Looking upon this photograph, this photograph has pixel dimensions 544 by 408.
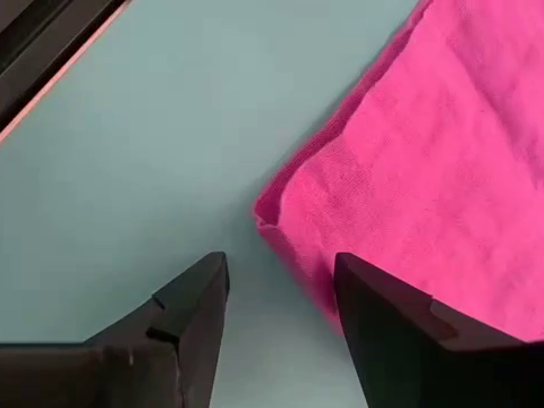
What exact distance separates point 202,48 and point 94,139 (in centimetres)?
4.1

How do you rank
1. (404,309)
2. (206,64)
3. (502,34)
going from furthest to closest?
(502,34) → (206,64) → (404,309)

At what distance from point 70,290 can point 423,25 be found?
0.148 meters

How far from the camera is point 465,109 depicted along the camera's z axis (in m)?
0.148

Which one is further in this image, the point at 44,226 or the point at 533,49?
the point at 533,49

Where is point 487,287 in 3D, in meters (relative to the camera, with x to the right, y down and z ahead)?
(0.086, 0.033, 0.152)

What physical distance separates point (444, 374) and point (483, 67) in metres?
0.137

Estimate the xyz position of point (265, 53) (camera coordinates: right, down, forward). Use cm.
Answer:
(-0.2, -4.7, 11.3)

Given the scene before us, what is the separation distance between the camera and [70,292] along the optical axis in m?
0.091

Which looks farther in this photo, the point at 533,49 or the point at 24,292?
the point at 533,49

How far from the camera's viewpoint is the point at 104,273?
94 mm

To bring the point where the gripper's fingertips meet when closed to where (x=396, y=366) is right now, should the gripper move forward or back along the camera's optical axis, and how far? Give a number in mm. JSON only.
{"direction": "back", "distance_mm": 38}

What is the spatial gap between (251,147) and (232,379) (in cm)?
7.0

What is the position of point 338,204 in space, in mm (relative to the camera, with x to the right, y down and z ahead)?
(21, 0, 119)

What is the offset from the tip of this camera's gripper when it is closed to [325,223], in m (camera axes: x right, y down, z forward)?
(0.014, -0.012, 0.007)

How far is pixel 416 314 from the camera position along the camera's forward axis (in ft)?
0.223

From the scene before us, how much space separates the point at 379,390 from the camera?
0.080 metres

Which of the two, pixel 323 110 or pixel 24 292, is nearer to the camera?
pixel 24 292

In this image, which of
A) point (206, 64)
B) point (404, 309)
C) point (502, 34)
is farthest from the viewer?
point (502, 34)

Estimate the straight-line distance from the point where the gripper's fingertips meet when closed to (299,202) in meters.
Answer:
0.020

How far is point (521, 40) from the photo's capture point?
16.0cm

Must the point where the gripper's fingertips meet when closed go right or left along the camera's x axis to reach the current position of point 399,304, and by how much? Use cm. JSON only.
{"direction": "right", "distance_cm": 2.2}

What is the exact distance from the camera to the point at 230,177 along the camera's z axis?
0.108 m

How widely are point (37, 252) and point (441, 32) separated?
15.7 cm

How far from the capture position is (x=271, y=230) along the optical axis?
0.107 m

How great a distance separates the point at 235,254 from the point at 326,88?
62 millimetres

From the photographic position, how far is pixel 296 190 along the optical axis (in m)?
0.112
